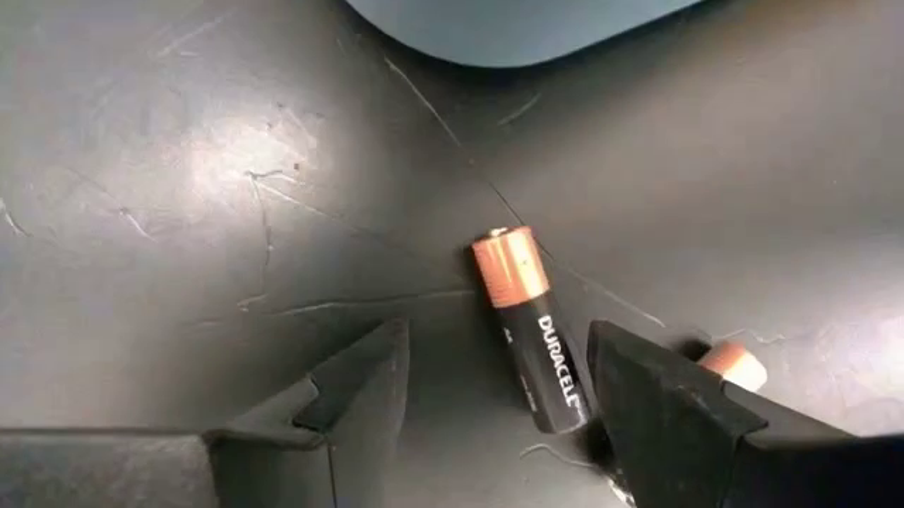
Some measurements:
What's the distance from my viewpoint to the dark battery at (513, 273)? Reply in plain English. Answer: The dark battery at (513, 273) sits 10.7 cm from the camera.
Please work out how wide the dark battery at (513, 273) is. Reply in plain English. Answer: Edge to edge, the dark battery at (513, 273) spans 1.3 cm.
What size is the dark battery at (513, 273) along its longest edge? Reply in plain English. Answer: Based on the photo, the length of the dark battery at (513, 273) is estimated at 5.1 cm.
